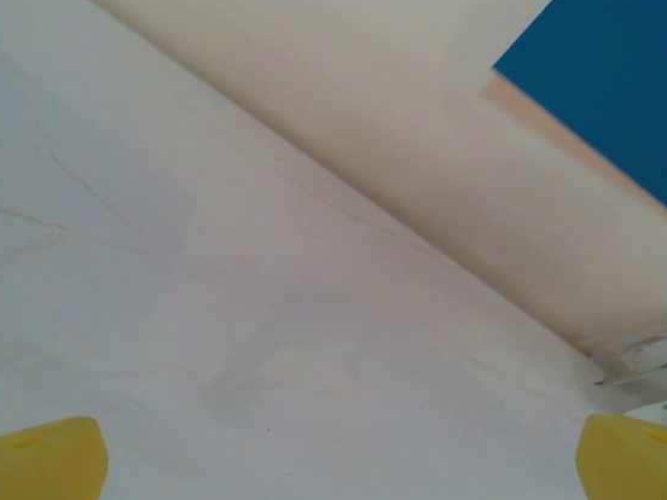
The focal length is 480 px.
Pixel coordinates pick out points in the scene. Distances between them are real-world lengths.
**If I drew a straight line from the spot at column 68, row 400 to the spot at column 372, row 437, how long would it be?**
15.6 centimetres.

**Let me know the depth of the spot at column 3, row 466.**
6.9 centimetres.

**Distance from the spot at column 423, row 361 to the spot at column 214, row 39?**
25.4 centimetres.

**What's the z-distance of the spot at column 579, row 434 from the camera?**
33.4 centimetres.

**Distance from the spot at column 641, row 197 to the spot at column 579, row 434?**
17.1 centimetres.

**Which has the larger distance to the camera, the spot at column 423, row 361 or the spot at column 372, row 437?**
The spot at column 423, row 361.

